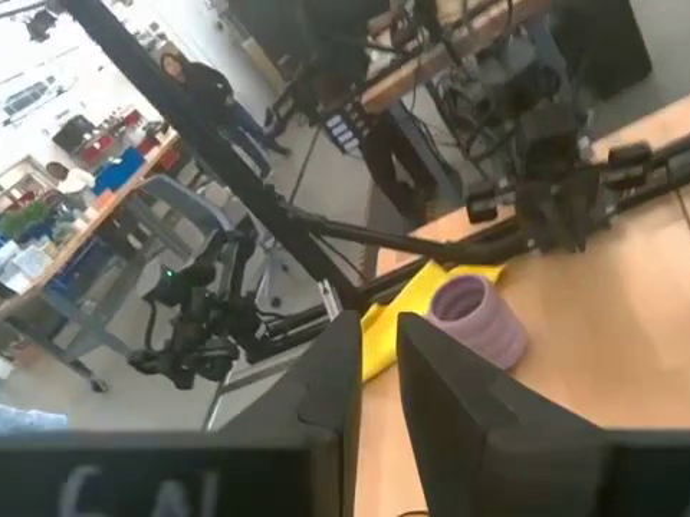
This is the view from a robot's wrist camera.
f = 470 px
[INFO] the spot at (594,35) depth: 212.9cm.
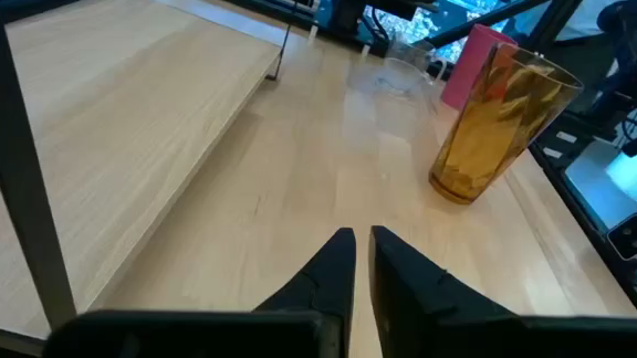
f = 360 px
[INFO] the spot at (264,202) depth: 31.1cm.
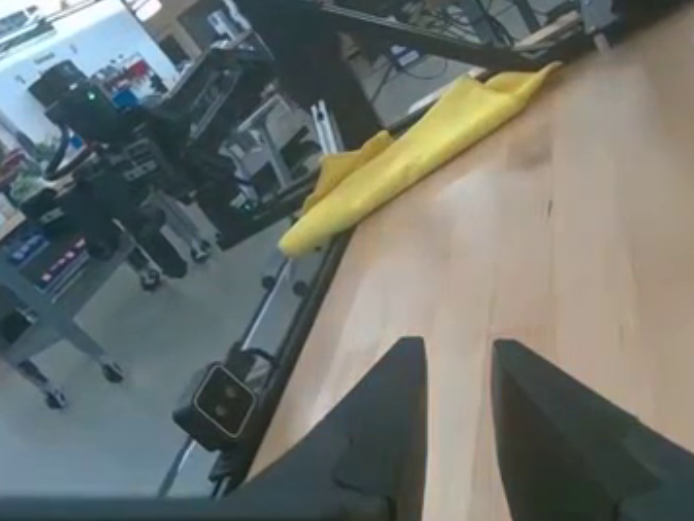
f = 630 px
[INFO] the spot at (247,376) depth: 51.6cm.
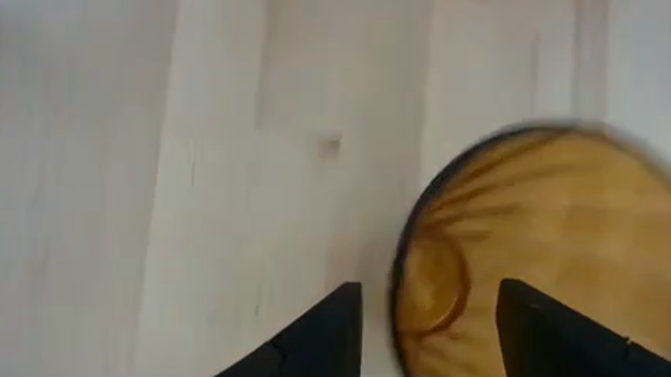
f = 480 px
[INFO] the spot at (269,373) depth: 6.6cm.
